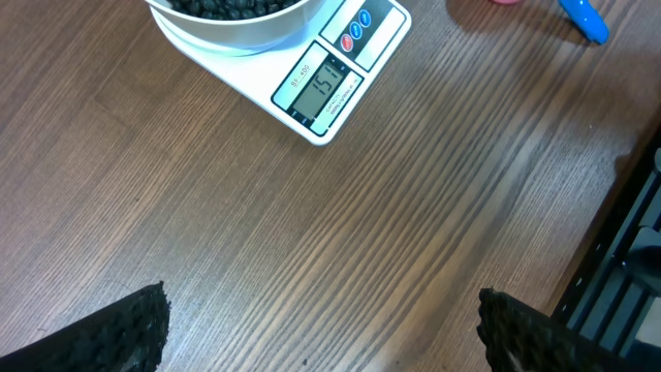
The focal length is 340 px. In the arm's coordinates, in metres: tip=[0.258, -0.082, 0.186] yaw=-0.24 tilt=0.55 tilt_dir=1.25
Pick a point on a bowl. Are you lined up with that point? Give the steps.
Bowl: pixel (255, 32)
Going straight down, the gripper lands at: (320, 247)
Error right in the picture ≈ -0.043 m
Error up in the picture ≈ 0.141 m
Picture right, in the arm's axes = (cos(yaw), sin(yaw)) = (cos(-0.24), sin(-0.24)) = (0.971, -0.238)
Picture up, in the arm's axes = (-sin(yaw), cos(yaw)) = (0.238, 0.971)
Move = error right * picture right + error up * picture up = -0.043 * (0.971, -0.238) + 0.141 * (0.238, 0.971) = (-0.008, 0.147) m
Target = tip + move = (0.258, -0.082) + (-0.008, 0.147) = (0.250, 0.065) m
Length of the move = sqrt((-0.008)^2 + 0.147^2) = 0.147 m
Lined up (within 0.02 m)? 0.147 >= 0.02, so no
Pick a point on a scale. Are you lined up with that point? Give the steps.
Scale: pixel (306, 79)
Going straight down, the gripper lands at: (320, 247)
Error right in the picture ≈ -0.013 m
Error up in the picture ≈ 0.143 m
Picture right, in the arm's axes = (cos(yaw), sin(yaw)) = (cos(-0.24), sin(-0.24)) = (0.971, -0.238)
Picture up, in the arm's axes = (-sin(yaw), cos(yaw)) = (0.238, 0.971)
Move = error right * picture right + error up * picture up = -0.013 * (0.971, -0.238) + 0.143 * (0.238, 0.971) = (0.021, 0.142) m
Target = tip + move = (0.258, -0.082) + (0.021, 0.142) = (0.279, 0.060) m
Length of the move = sqrt(0.021^2 + 0.142^2) = 0.144 m
Lined up (within 0.02 m)? 0.144 >= 0.02, so no
